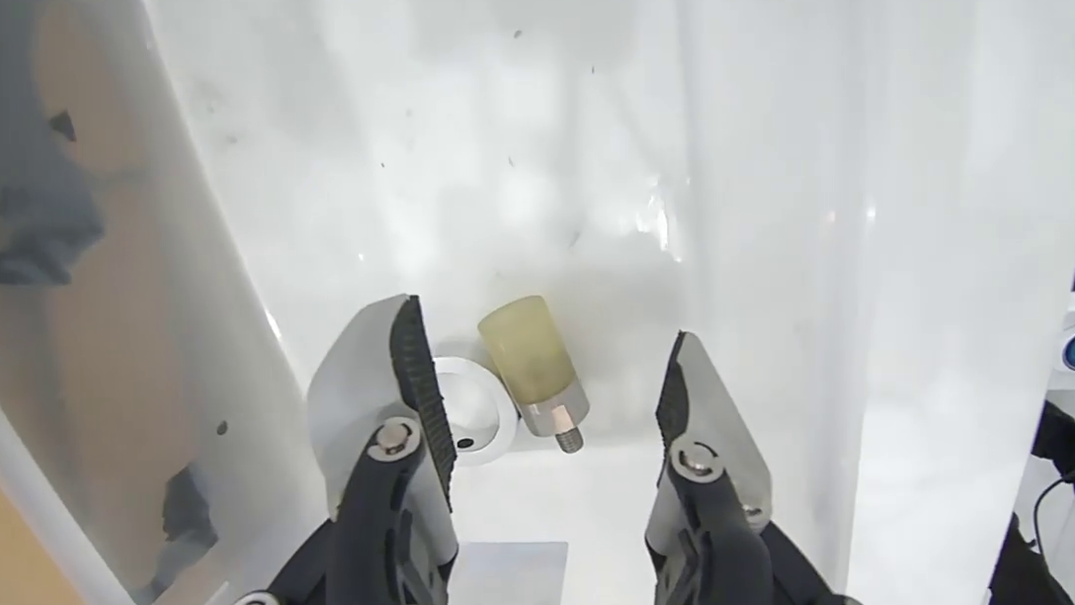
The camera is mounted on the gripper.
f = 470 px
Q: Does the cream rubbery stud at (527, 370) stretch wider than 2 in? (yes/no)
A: No
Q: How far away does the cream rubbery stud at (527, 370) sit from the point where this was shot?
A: 16.9 cm
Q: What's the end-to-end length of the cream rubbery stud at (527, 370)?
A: 6.3 cm
